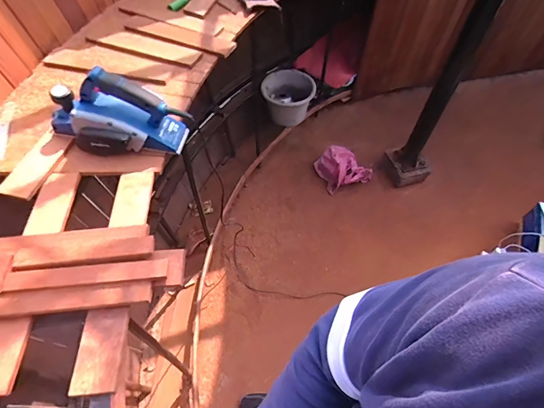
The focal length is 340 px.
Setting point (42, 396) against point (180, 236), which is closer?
point (42, 396)

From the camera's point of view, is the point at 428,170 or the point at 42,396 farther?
the point at 428,170

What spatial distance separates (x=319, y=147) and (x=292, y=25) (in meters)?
0.65

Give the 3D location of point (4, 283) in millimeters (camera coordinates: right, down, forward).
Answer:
(-420, 126, 550)

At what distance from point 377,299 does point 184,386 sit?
1.14 metres

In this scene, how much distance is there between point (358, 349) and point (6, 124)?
2.899ft

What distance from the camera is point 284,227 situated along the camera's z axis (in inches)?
63.21

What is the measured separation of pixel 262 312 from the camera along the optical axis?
1.38m

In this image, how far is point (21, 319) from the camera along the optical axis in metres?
0.55

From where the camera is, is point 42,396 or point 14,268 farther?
point 42,396

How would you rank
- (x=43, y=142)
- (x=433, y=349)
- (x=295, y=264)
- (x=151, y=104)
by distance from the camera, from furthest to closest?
(x=295, y=264)
(x=43, y=142)
(x=151, y=104)
(x=433, y=349)

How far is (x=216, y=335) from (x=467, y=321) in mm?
1257

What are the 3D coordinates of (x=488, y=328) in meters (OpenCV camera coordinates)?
(0.118, 0.068, 0.177)

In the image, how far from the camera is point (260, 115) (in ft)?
5.74

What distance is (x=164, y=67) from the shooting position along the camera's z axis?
90.9cm

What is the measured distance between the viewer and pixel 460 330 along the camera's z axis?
18.4 cm

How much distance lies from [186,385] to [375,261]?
102.2 centimetres

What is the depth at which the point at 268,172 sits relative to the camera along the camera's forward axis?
1763mm

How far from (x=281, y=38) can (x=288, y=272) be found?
4.126ft

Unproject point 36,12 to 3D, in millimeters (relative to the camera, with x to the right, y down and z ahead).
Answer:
(-588, -478, 899)

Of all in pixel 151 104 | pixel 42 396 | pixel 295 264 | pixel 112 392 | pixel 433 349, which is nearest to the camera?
pixel 433 349

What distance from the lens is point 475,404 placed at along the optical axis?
0.540 ft

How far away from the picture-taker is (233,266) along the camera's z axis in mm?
1495
